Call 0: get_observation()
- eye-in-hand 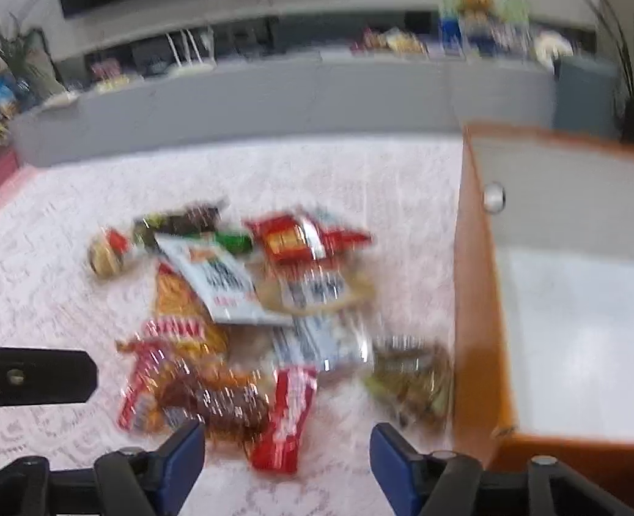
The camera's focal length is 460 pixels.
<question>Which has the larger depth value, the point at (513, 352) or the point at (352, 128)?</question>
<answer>point at (352, 128)</answer>
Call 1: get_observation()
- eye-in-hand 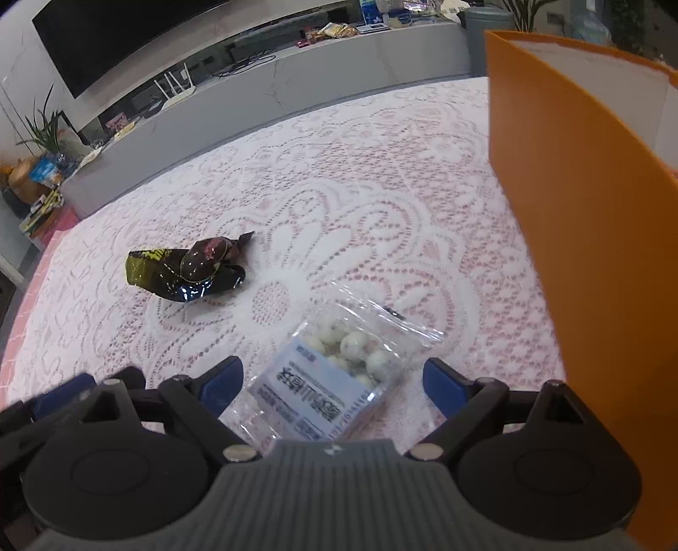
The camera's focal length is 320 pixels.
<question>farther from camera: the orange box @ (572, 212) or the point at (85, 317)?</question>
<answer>point at (85, 317)</answer>
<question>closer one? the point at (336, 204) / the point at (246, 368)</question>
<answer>point at (246, 368)</answer>
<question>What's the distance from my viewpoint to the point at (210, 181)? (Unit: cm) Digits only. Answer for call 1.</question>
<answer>34.4</answer>
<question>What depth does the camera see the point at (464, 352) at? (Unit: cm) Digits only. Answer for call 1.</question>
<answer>15.6</answer>
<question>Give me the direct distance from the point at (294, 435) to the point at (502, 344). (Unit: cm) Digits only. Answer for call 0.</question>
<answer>13.7</answer>
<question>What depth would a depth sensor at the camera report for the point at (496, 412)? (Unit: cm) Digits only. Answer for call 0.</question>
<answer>14.5</answer>
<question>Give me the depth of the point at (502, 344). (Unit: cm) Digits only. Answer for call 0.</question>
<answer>15.8</answer>
